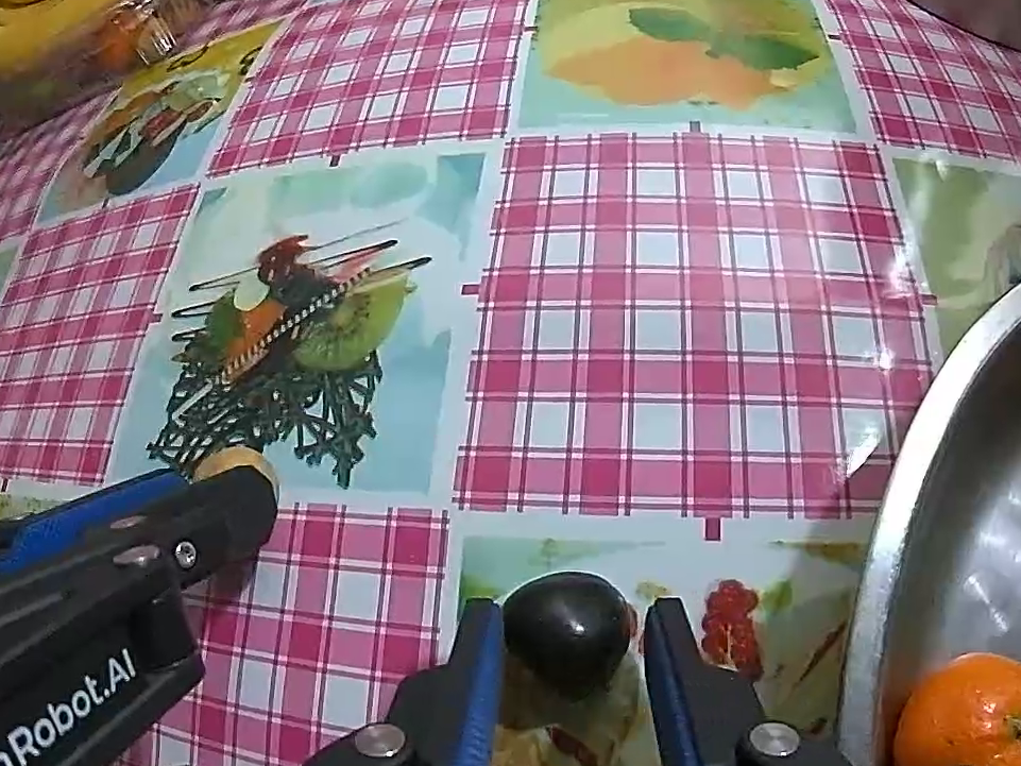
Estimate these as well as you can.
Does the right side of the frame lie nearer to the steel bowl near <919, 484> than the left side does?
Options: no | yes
yes
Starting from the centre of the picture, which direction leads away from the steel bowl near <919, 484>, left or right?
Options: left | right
left
